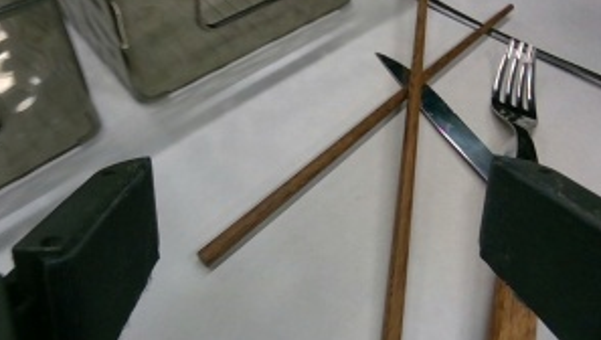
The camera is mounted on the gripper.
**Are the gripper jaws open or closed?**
The gripper jaws are open.

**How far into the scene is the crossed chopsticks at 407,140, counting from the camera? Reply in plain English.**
The estimated depth of the crossed chopsticks at 407,140 from the camera is 20.7 centimetres.

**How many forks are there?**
There is one fork.

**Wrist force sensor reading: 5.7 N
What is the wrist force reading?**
The wrist force reading is 5.7 N.

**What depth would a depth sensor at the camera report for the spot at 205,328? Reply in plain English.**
The distance from the camera to the spot at 205,328 is 15.7 centimetres.

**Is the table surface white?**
Yes, it's white.

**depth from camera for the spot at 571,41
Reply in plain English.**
Judging by eye, the spot at 571,41 is 27.8 centimetres from the camera.

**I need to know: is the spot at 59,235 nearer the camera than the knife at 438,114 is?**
Yes.

